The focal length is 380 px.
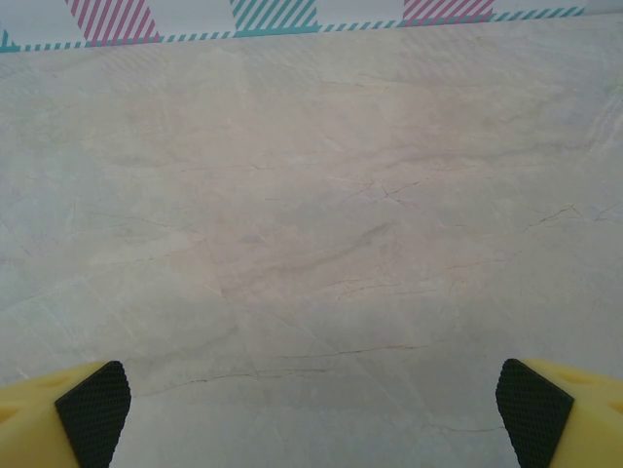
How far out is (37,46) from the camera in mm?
413

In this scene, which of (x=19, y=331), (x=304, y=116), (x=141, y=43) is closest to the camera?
(x=19, y=331)

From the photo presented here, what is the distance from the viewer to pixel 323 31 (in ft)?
1.21

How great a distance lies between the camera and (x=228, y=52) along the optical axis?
0.36m

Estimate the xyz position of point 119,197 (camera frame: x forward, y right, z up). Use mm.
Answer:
(246, -121, 25)

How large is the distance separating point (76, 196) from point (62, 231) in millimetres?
30

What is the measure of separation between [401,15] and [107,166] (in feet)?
0.95

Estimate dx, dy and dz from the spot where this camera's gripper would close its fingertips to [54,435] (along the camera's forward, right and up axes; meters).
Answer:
(-0.025, -0.047, -0.001)

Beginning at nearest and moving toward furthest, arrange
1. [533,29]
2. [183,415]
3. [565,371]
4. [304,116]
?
[565,371] → [183,415] → [304,116] → [533,29]

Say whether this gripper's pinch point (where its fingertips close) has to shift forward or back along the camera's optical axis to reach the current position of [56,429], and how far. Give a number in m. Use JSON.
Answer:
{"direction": "back", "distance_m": 0.024}

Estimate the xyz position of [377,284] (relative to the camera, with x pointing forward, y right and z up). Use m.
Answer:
(0.188, 0.035, -0.024)

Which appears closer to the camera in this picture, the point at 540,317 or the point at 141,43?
the point at 540,317

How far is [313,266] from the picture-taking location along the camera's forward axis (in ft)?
0.65

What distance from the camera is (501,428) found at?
0.14 metres

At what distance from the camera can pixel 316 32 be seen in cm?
36.8

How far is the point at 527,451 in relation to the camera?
0.268 ft

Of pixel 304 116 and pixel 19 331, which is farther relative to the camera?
pixel 304 116

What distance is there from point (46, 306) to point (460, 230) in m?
0.22

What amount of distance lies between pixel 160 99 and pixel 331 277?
0.23 m

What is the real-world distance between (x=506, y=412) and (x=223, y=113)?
0.27 meters

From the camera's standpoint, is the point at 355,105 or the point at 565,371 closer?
the point at 565,371

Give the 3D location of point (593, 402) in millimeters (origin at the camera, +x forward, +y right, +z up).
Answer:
(66, 50, -29)

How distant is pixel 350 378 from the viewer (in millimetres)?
161

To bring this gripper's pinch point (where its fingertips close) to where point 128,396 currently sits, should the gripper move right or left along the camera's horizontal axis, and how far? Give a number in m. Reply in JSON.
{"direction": "left", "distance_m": 0.046}

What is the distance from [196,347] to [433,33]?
1.096 ft

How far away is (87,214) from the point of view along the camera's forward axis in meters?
0.24

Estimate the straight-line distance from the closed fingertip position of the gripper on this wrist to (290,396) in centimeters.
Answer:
7.4
